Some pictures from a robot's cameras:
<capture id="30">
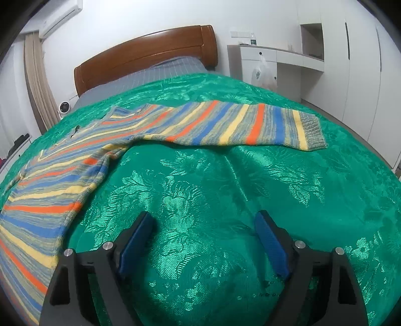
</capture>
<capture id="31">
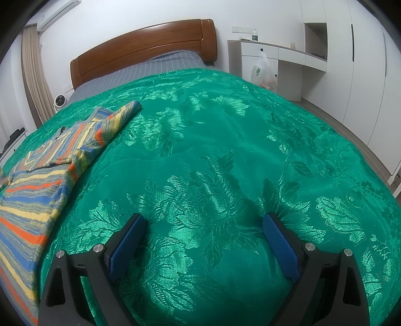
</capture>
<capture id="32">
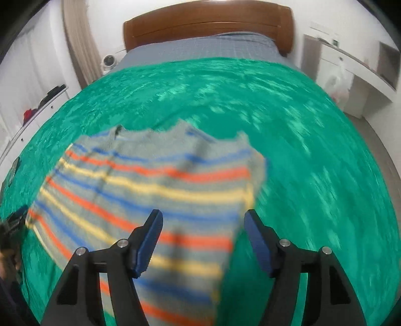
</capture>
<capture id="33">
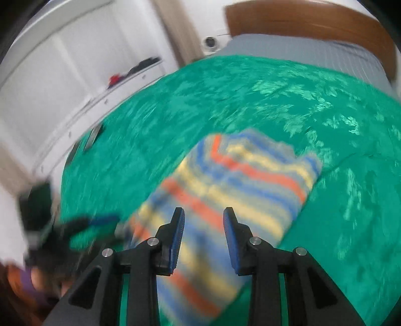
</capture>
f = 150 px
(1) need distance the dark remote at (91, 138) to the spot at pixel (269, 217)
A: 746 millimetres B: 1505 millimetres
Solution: A: 746 millimetres
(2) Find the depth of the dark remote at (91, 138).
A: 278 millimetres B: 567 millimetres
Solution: B: 567 millimetres
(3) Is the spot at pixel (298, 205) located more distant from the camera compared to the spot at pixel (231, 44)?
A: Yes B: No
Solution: B: No
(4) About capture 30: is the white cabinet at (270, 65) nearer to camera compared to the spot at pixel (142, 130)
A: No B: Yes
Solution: A: No
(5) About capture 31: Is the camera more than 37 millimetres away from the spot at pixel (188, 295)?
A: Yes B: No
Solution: A: Yes
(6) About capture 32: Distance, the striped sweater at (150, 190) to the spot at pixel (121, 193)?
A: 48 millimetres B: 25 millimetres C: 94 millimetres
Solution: A: 48 millimetres
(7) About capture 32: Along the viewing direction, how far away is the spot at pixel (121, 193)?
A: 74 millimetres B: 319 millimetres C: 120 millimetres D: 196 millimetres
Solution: D: 196 millimetres
